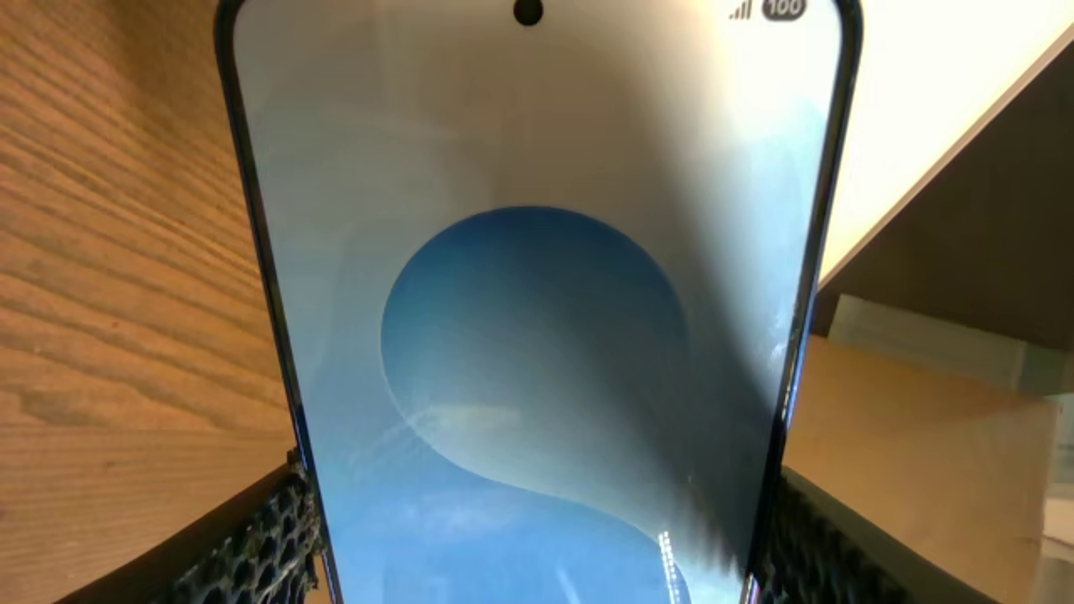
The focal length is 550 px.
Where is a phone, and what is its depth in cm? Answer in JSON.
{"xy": [539, 168], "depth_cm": 6.8}
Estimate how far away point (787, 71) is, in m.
0.063
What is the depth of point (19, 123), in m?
0.175
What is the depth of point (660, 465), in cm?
8.3
